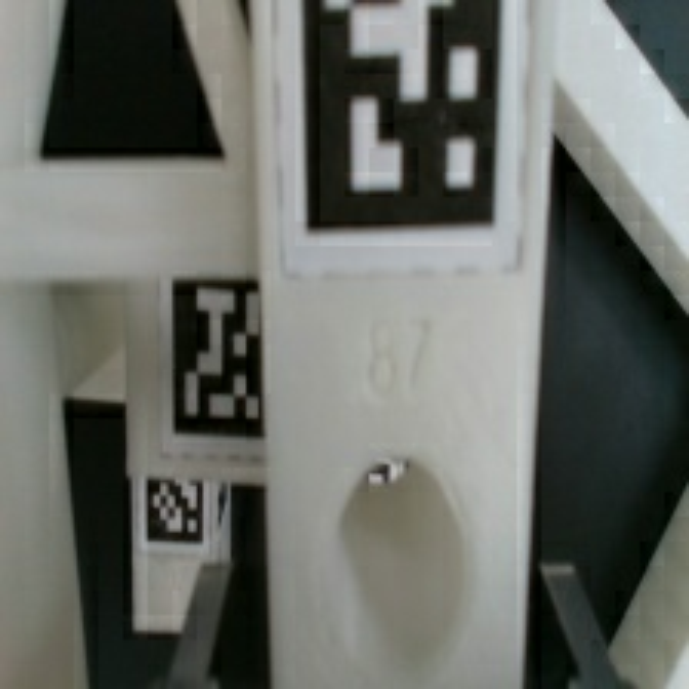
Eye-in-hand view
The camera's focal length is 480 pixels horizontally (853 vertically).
Query: I want to know how far point 610,158 is from the camera.
Options: 36 mm | 170 mm | 367 mm | 78 mm
Result: 170 mm
Query: I want to know how far point 124,653 is from the camera.
Options: 391 mm | 215 mm
Result: 215 mm
Query: I want to know how far point 573,549 is from the camera.
Options: 122 mm | 213 mm
Result: 213 mm
Query: I want to know how far point 644,29 is from the camera.
Options: 116 mm | 190 mm
Result: 190 mm
Query: I want to know how far point 173,413 is from the camera.
Options: 102 mm | 150 mm | 221 mm
Result: 102 mm
Query: I want to know how far point 118,63 is from the camera.
Options: 97 mm | 50 mm | 186 mm | 26 mm
Result: 186 mm
Query: Looking at this photo, what's the depth of point 659,361?
Options: 127 mm | 49 mm | 78 mm | 205 mm
Result: 205 mm
Query: what's the real distance point 118,63 to point 659,361
Options: 102 mm | 68 mm | 153 mm | 228 mm
Result: 228 mm
